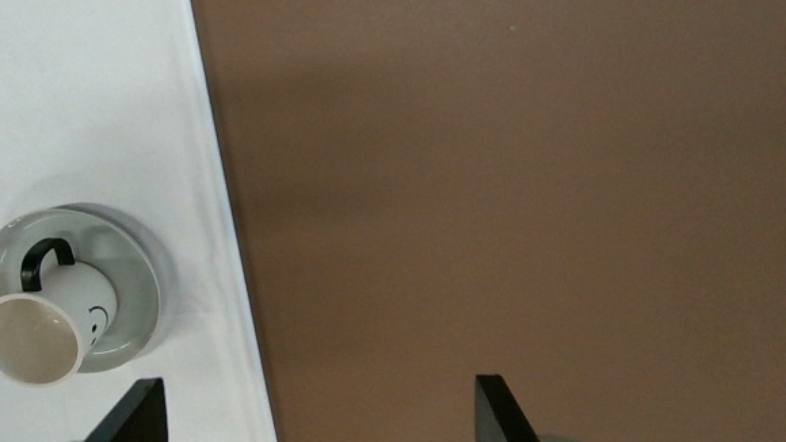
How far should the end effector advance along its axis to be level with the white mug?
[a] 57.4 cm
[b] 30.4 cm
[b] 30.4 cm
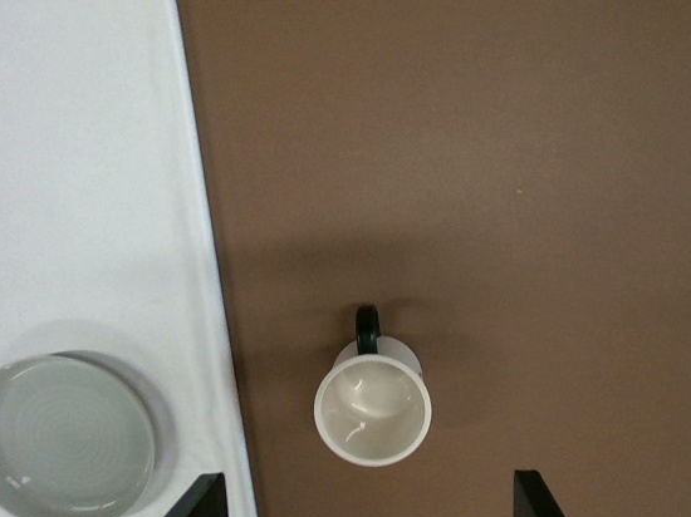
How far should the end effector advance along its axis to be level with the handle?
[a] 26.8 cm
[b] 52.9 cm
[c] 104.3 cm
[a] 26.8 cm
